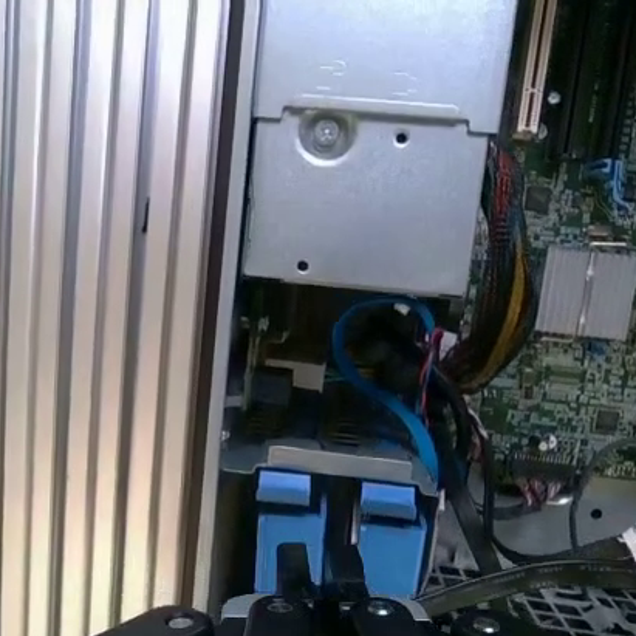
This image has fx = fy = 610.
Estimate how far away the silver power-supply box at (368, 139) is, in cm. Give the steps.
True size ≈ 6.2 cm
Edge pixels: (254, 131), (484, 149)
Apparent size = √((484 - 254)² + (149 - 131)²) = 231 px
Depth = focal length · true size / apparent size = 610 · 6.2 / 231 = 16.4 cm
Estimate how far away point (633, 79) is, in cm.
28.4
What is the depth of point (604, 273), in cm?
28.8
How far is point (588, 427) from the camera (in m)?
0.310
